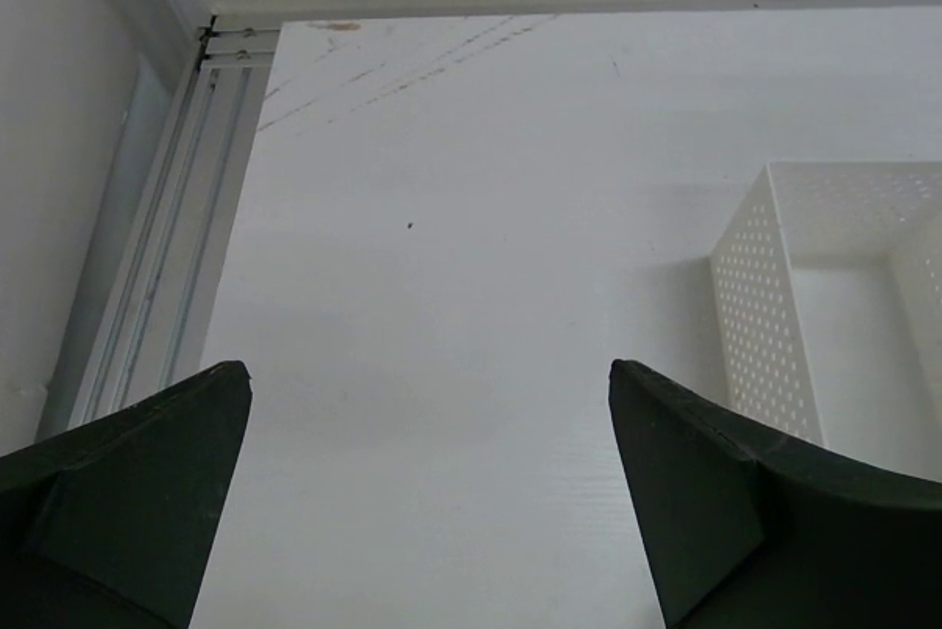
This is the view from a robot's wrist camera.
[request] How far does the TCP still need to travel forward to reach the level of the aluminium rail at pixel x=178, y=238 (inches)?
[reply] 10.1 inches ahead.
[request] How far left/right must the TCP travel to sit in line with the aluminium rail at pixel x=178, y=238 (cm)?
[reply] Should be 20.0 centimeters left.
